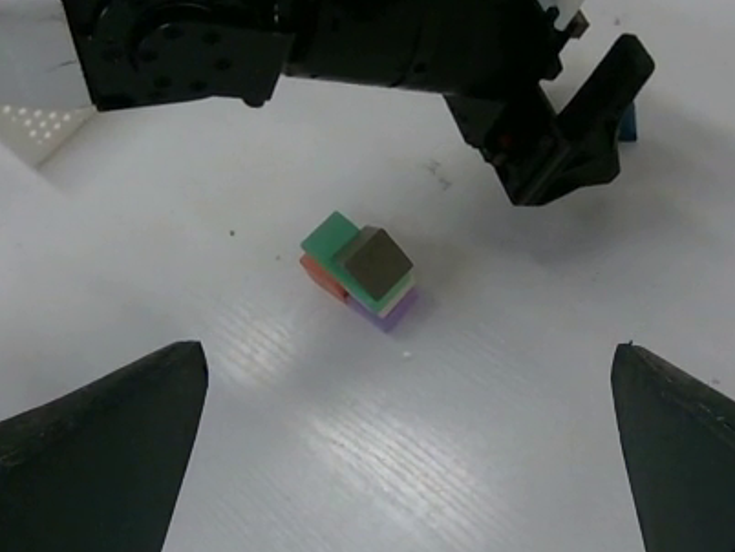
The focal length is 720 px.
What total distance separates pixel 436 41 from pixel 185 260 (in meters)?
0.24

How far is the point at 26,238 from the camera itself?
51.7 cm

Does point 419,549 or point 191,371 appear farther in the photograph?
point 419,549

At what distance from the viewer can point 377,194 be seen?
1.525 ft

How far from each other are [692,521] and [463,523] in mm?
283

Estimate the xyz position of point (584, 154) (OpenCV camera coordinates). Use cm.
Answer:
(11.4, -6.4, 36.7)

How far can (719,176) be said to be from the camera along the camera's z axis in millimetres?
413

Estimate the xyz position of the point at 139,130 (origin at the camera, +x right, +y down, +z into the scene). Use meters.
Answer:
(-0.164, -0.106, 0.535)

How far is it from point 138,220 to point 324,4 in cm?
27.0

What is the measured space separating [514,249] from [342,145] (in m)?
0.14

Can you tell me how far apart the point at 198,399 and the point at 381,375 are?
10.43 inches

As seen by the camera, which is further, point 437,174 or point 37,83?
point 437,174

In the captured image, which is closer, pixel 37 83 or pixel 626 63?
pixel 37 83

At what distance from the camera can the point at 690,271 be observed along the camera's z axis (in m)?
0.39

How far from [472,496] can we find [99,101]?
25.7 centimetres

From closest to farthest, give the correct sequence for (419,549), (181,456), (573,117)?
(181,456) < (573,117) < (419,549)

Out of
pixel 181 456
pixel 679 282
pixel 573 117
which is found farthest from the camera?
pixel 679 282

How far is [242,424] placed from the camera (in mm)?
420

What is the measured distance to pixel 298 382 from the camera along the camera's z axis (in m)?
0.42

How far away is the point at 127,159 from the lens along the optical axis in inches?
20.71

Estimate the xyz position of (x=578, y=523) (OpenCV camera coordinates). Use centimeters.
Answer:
(10.7, 12.5, 35.4)

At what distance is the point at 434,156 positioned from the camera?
46.6 cm

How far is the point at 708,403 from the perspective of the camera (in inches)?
4.04
